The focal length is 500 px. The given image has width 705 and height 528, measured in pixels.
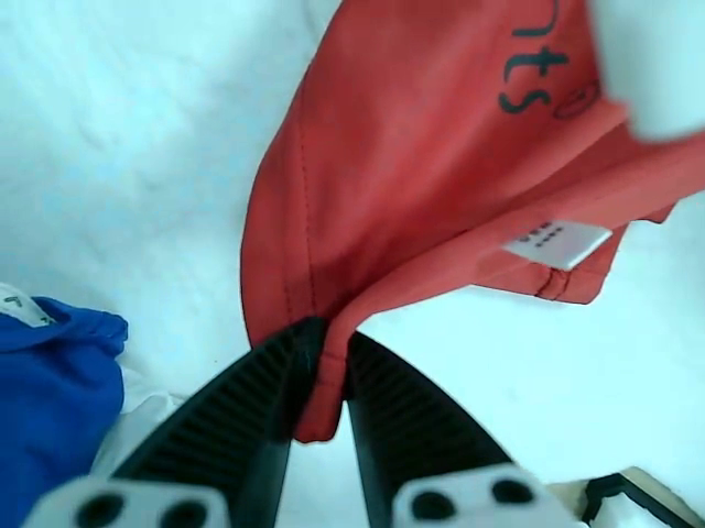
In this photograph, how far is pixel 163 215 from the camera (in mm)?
186

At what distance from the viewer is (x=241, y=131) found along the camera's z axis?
0.574 feet

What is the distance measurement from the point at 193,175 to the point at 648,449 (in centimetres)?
22.1

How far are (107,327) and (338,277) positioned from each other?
0.092 meters

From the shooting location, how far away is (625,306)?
19.4 cm

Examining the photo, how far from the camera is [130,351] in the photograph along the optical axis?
207 mm

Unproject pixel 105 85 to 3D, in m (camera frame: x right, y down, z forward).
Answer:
(-0.084, -0.061, 0.171)

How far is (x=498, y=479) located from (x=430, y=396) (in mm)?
25

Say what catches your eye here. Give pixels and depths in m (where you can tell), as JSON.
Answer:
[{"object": "white label", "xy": [556, 243]}, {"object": "blue shirt", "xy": [50, 397], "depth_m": 0.171}, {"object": "red shirt", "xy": [419, 187]}]

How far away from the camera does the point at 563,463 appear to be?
0.725 ft

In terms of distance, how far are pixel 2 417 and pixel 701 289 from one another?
0.836ft

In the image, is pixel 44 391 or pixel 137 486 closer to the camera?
pixel 137 486

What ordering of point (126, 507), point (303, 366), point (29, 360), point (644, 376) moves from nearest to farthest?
point (126, 507)
point (303, 366)
point (29, 360)
point (644, 376)

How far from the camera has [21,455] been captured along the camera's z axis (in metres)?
0.170

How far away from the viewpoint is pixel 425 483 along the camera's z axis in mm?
77

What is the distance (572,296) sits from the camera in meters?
0.187

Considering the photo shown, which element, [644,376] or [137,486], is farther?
[644,376]

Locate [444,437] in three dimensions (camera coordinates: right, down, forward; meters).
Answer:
(0.017, 0.031, 0.090)
